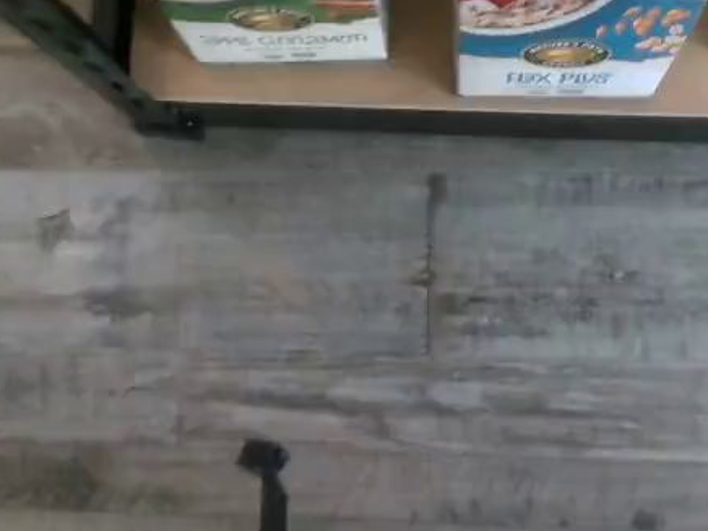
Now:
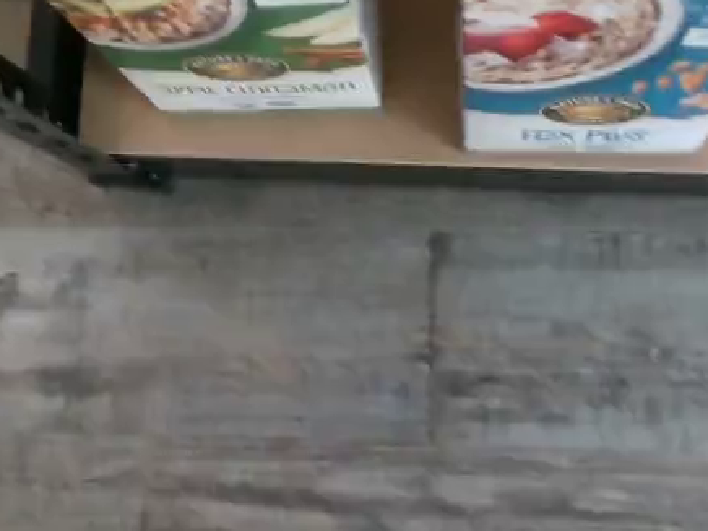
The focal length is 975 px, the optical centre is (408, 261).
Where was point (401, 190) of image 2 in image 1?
[402, 138]
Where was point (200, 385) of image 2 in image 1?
[228, 306]
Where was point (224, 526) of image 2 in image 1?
[249, 426]
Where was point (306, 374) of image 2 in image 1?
[319, 296]
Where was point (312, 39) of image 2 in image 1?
out of view
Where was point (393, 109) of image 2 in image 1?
[397, 63]
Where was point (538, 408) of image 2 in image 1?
[520, 324]
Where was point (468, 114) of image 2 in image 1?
[461, 59]
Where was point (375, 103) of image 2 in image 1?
[383, 55]
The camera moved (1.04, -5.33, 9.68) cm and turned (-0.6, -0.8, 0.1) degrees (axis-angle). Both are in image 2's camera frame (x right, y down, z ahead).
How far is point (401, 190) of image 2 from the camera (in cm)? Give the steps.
Same point in image 1: (402, 138)
Lens distortion: small
Without the rotation = (402, 138) rotated by (0.6, 0.8, -0.1) degrees = (415, 128)
Shift in y = 128 - 190 = -62 px
Pixels from centre = 128 - 261 = -133 px
Depth = (focal length × move down - pixels from centre × move ahead) / shift = (975 × (-5.33) - (-133) × 9.68) / (-62) = (-5196.75 - (-1287.44)) / (-62) = -3909.31 / (-62) = 63.1 cm
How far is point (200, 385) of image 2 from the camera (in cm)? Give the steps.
Same point in image 1: (228, 306)
Lens distortion: small
Without the rotation = (228, 306) rotated by (0.6, 0.8, -0.1) degrees = (242, 296)
Shift in y = 296 - 385 = -89 px
Pixels from centre = 296 - 261 = 35 px
Depth = (focal length × move down - pixels from centre × move ahead) / shift = (975 × (-5.33) - 35 × 9.68) / (-89) = (-5196.75 - 338.8) / (-89) = -5535.55 / (-89) = 62.2 cm
